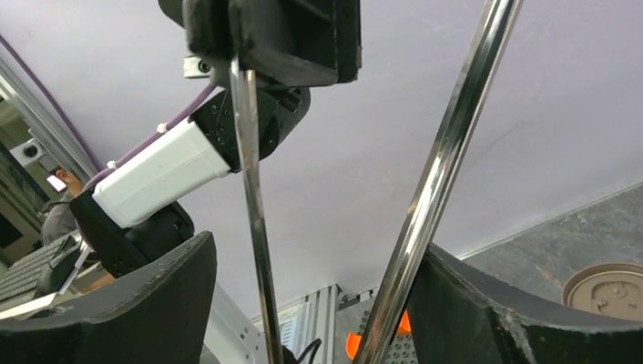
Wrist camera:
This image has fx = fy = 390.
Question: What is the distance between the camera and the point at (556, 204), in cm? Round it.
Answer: 75cm.

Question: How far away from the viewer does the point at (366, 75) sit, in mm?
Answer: 674mm.

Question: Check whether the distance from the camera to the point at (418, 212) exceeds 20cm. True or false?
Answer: False.

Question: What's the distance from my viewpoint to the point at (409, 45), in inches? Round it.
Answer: 26in.

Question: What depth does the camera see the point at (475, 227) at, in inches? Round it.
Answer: 31in.

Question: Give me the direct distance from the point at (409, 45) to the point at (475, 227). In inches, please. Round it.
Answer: 15in.

